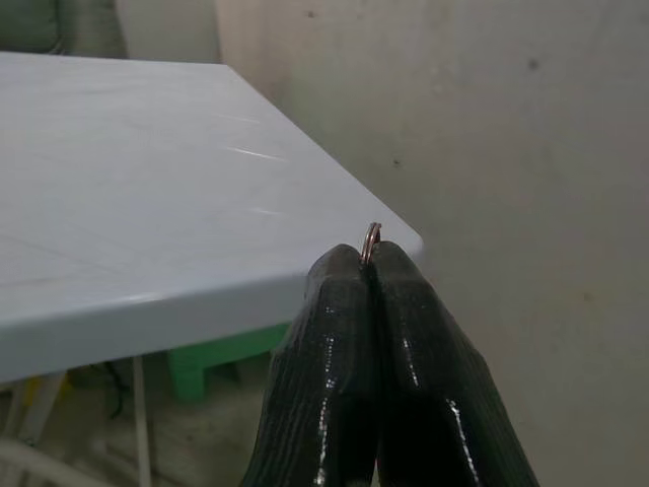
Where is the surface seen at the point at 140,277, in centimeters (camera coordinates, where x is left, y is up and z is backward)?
(11.4, -2.4, -25.3)

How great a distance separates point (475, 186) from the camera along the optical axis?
0.504 metres

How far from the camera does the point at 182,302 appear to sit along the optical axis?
25.3 centimetres

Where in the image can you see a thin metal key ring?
[372,240]

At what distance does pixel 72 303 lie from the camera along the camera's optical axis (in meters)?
0.231

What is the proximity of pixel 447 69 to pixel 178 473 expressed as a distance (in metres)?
0.875

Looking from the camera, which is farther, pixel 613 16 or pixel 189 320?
pixel 613 16

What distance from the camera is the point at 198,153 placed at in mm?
433

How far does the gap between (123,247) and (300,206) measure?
144mm

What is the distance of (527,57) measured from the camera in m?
0.413

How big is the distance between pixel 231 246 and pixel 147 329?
0.078m

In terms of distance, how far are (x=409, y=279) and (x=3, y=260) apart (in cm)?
28.3

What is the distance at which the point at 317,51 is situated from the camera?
856 millimetres

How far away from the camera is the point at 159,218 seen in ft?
1.028

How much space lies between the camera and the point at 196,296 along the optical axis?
25.5 cm

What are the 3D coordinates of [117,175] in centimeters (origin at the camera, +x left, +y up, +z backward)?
(18.9, 5.9, -37.3)

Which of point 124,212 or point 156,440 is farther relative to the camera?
point 156,440

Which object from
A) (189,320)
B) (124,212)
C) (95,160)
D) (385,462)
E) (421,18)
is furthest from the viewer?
(421,18)
